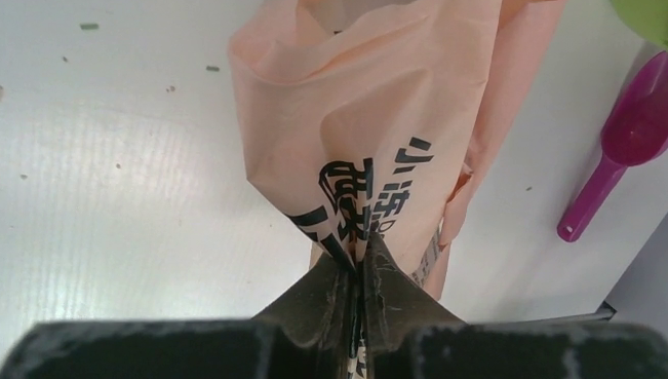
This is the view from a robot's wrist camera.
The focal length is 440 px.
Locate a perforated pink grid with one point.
There isn't a perforated pink grid in this view.
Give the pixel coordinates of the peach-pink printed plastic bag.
(x=376, y=80)
